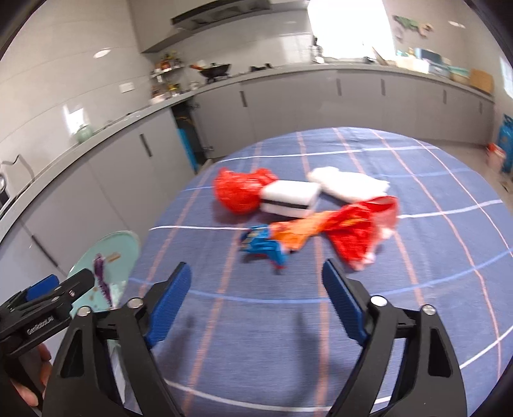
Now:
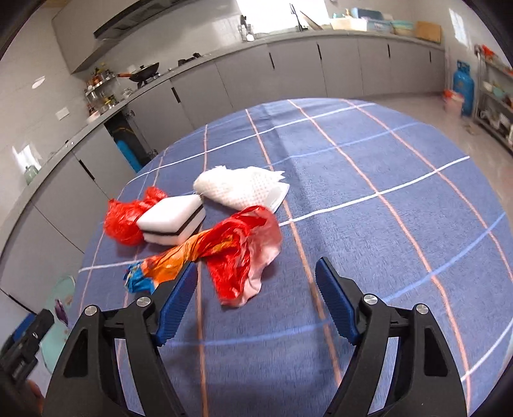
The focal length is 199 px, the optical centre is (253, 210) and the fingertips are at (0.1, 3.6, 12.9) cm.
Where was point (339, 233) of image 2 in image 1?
[420, 231]
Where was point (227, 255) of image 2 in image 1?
[358, 229]
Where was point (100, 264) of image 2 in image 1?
[189, 225]
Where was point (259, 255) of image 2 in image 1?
[378, 234]
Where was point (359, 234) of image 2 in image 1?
[432, 234]
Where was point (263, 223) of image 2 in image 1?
[384, 210]
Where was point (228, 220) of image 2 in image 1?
[356, 205]
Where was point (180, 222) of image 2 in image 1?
[311, 198]
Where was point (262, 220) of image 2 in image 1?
[385, 207]
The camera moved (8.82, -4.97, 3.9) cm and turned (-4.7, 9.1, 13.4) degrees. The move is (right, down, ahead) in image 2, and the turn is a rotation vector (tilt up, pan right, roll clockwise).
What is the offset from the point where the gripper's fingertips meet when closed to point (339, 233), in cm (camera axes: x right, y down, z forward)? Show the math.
Same point in image 1: (420, 231)
Lens distortion: too large to triangulate
Depth ~ 15.1 cm
Right of the camera ~ 7.0 cm
Down from the camera ~ 1.8 cm
From the fingertips = (right, down, depth) - fingertips = (7.0, 1.8, 15.1) - (0.1, 3.6, 12.9) = (6.9, -1.8, 2.2) cm
If I closed now, would that point be between the fingertips? no
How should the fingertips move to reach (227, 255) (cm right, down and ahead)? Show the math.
Same point in image 1: (358, 229)
Lens distortion: too large to triangulate
Depth ~ 14.6 cm
Right of the camera = (x - centre x) * depth / focal length = (227 - 253) * 14.6 / 199 = -1.9 cm
Down from the camera = (y - centre y) * depth / focal length = (255 - 210) * 14.6 / 199 = 3.3 cm
From the fingertips = (right, down, depth) - fingertips = (-1.9, 3.3, 14.6) - (0.1, 3.6, 12.9) = (-2.0, -0.3, 1.7) cm
If I closed now, would that point be between the fingertips? no
